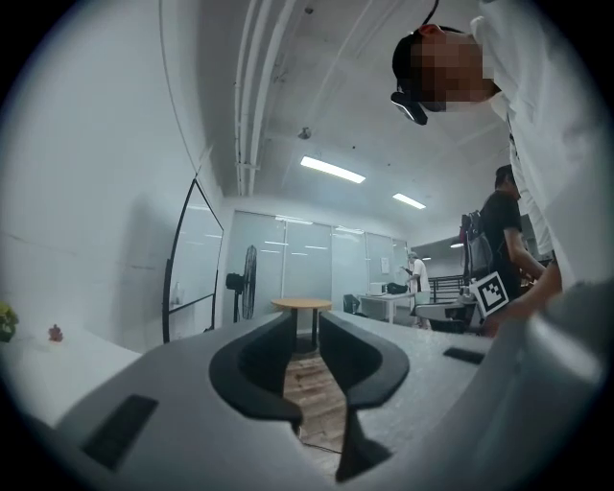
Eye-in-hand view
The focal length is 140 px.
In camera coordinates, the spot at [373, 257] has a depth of 3.76 metres.
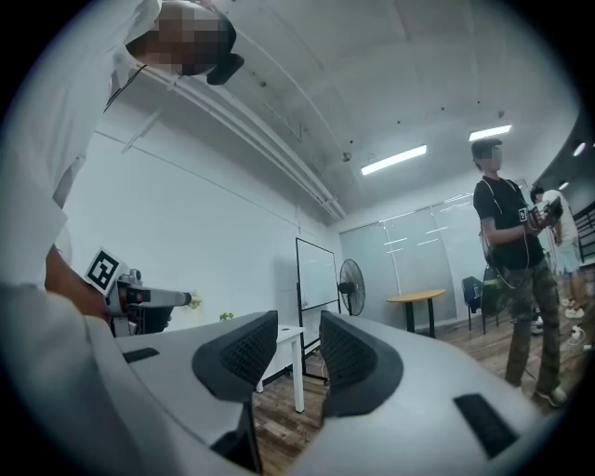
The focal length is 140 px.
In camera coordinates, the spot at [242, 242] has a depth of 1.44 metres.
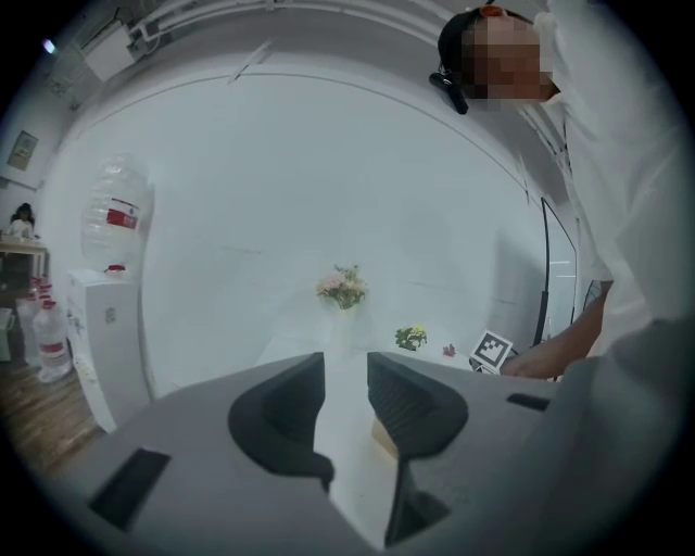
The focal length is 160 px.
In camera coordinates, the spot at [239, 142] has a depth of 0.49 metres.
